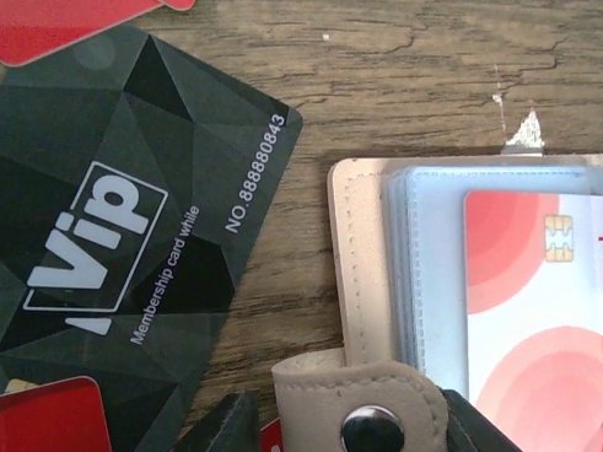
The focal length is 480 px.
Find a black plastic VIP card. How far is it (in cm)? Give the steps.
Position in the image: (107, 194)
Edge pixels: (31, 381), (169, 47)
Span in the image = √((169 - 31)² + (381 - 47)²) = 361 px
Physical span ≈ 6.9 cm
Distance from the camera = focal length × physical span / span in the image = 480 × 6.9 / 361 = 9.2 cm
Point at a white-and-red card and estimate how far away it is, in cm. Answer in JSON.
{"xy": [554, 290], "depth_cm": 11.4}
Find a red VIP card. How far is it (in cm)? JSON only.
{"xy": [36, 1], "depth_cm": 8.8}
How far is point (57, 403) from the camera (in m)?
0.087
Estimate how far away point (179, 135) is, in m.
0.097
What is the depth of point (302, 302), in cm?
10.5
